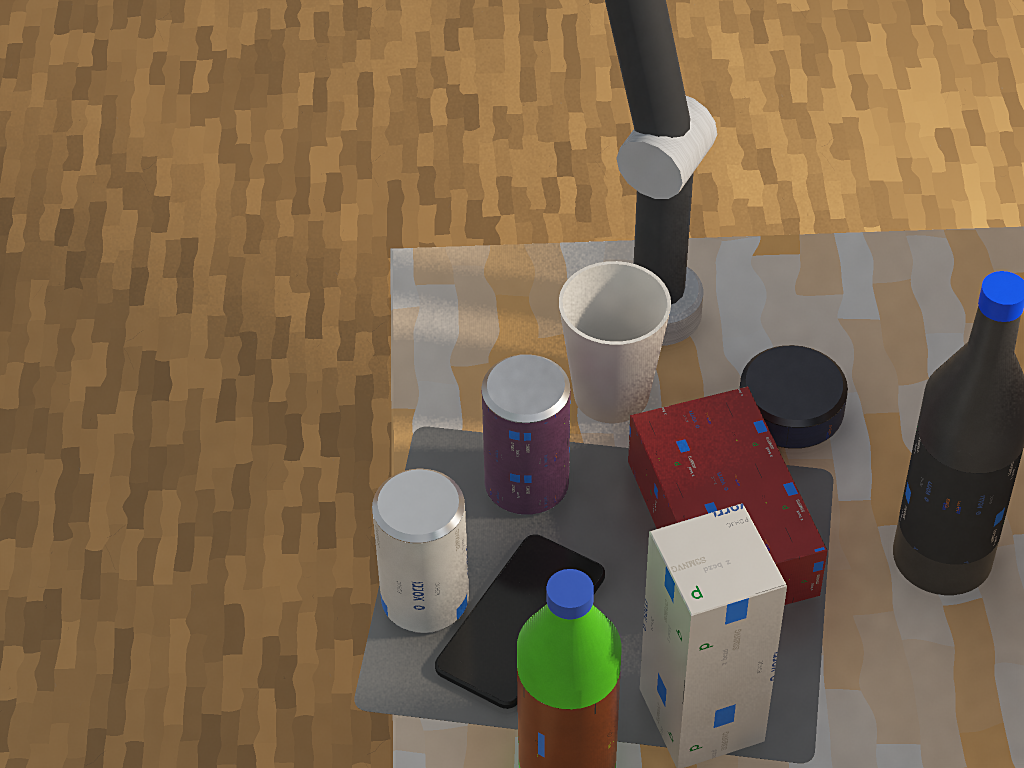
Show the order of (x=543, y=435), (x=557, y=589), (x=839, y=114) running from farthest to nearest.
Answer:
1. (x=839, y=114)
2. (x=543, y=435)
3. (x=557, y=589)

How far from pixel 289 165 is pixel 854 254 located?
1231mm

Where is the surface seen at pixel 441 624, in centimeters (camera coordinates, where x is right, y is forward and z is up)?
(-5.2, 166.8, -17.8)

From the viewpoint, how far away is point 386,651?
5.466 ft

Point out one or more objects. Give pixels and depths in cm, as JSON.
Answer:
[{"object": "phone", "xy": [502, 619], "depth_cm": 167.3}, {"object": "bottle", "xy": [966, 451], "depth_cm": 156.2}]

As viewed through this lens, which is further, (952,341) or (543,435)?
(952,341)

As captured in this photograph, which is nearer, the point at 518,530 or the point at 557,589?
the point at 557,589

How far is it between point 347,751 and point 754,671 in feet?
3.164

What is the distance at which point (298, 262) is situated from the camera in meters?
2.874

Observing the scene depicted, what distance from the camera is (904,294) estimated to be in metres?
1.889

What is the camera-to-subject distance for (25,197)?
116.29 inches

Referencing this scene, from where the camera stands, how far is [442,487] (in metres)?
1.610

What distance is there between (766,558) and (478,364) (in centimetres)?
43.6

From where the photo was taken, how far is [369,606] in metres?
2.532

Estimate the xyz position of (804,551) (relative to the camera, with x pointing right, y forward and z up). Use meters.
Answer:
(0.214, 1.647, -0.122)

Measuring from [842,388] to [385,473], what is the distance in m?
0.972

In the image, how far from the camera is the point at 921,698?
163.5cm

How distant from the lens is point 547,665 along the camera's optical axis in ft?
4.785
